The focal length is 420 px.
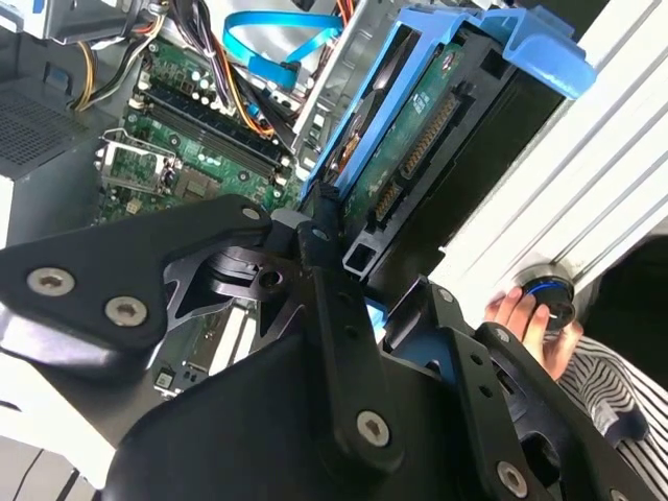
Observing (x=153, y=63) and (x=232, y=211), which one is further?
(x=153, y=63)

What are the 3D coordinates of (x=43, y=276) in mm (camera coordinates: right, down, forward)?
(-46, 4, 65)

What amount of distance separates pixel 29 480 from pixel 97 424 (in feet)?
5.243

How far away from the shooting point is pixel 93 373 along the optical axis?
6.3 centimetres

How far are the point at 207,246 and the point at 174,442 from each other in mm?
46

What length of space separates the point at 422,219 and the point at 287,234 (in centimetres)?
4.1

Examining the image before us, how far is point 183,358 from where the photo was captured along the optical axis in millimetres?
414

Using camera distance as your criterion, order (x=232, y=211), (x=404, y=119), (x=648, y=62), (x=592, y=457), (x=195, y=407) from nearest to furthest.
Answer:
(x=195, y=407) → (x=592, y=457) → (x=232, y=211) → (x=404, y=119) → (x=648, y=62)

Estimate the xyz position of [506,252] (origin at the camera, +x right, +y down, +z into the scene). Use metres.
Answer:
(0.202, 0.004, 0.478)

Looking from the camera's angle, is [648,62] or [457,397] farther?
[648,62]

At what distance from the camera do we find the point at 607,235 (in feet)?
1.502

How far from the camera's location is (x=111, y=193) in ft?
1.451

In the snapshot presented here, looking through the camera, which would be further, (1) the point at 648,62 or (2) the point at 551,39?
(1) the point at 648,62

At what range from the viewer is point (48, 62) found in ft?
1.258

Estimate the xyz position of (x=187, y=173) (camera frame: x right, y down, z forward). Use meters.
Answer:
(-0.149, -0.077, 0.425)

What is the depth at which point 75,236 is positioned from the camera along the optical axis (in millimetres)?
75

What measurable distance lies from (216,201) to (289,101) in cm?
25.6

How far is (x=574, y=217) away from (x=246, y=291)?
1.472ft

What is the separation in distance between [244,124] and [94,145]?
143mm

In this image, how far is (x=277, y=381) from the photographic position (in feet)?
0.235

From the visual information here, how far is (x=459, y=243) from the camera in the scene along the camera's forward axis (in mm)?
477

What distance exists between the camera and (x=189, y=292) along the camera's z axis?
10.1 cm

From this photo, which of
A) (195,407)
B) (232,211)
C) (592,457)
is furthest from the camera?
(232,211)
